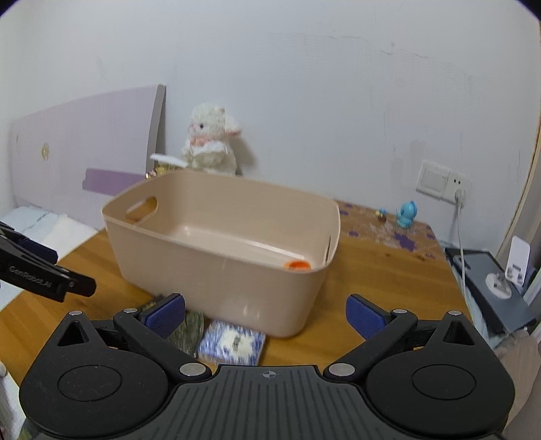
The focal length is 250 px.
Would the spot at (216, 168) be more than 31cm from the camera in this shot? Return a boolean. true
At what distance from the camera does the spot at (205, 212) appear, in centimeters? No need to be exact. Number only. 45
Distance from camera to the spot at (76, 145): does it exceed 50cm? Return a boolean. true
Find the real distance, not the image one, between the spot at (205, 212) and the spot at (216, 168). In centimeters, please. No need to be exact. Number only. 21
